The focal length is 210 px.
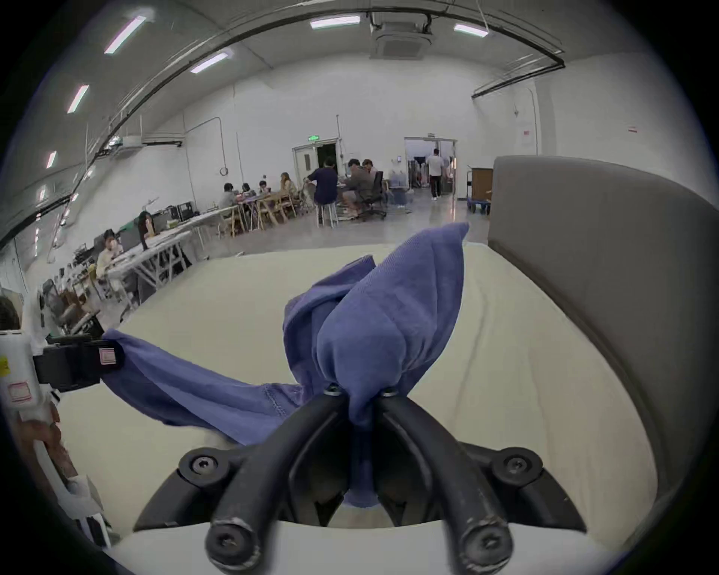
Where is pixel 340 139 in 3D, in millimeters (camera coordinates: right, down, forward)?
(-589, -4577, 5516)

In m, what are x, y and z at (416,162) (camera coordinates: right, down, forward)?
(1.934, -4.194, 6.190)

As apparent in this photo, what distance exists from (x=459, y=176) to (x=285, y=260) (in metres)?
7.069

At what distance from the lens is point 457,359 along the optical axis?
43.8 cm

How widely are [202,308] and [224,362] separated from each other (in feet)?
1.308

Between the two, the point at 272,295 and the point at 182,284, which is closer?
the point at 272,295

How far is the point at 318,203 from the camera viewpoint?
3557 millimetres

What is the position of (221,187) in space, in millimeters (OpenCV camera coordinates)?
(-4946, -3596, 6079)

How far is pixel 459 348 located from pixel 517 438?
0.256 meters

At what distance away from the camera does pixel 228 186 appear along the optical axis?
3997 mm

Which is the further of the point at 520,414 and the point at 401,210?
the point at 401,210

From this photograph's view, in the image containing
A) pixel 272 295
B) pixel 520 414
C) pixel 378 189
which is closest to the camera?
pixel 520 414

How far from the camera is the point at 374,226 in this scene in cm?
364.1

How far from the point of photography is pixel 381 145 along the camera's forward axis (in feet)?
18.438

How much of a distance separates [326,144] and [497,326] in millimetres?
6968

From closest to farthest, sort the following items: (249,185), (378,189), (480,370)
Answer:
(480,370)
(378,189)
(249,185)

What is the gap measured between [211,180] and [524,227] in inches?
347.02

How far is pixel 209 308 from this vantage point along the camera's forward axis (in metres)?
0.729

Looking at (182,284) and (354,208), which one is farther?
(354,208)

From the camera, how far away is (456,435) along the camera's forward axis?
0.935ft

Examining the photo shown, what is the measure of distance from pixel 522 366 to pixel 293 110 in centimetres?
775.5

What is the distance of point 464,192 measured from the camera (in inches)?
244.33

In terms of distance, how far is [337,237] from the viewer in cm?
317.6
